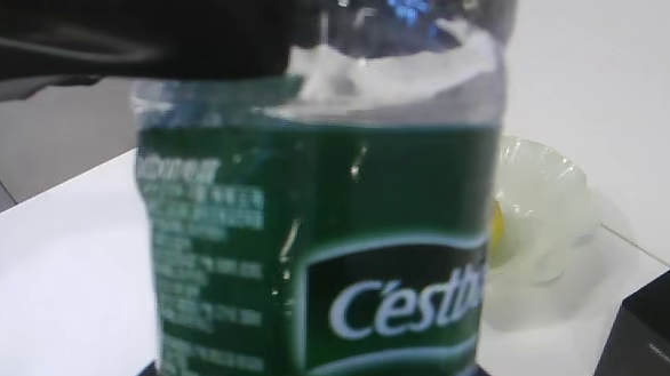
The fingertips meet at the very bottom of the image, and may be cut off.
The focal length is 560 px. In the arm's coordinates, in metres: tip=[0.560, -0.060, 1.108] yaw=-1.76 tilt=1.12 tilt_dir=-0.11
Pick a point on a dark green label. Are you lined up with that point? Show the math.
Dark green label: pixel (322, 319)
Spot straight below the gripper: (306, 370)
Offset right in the image ≈ 0.008 m
Offset up in the image ≈ -0.018 m (measured in the arm's xy plane; from this camera angle, the point appears above the landing spot)
Image right, in the arm's axes = (cos(yaw), sin(yaw)) = (cos(-1.76), sin(-1.76)) = (-0.188, -0.982)
Image up, in the arm's axes = (-sin(yaw), cos(yaw)) = (0.982, -0.188)
Move = offset right × image right + offset up × image up = 0.008 × (-0.188, -0.982) + (-0.018) × (0.982, -0.188) = (-0.019, -0.004) m
Target = tip + move = (0.560, -0.060) + (-0.019, -0.004) = (0.541, -0.064) m
Distance to move = √((-0.019)² + (-0.004)²) = 0.019 m
Lined up (within 0.02 m)? 0.019 < 0.02, so yes
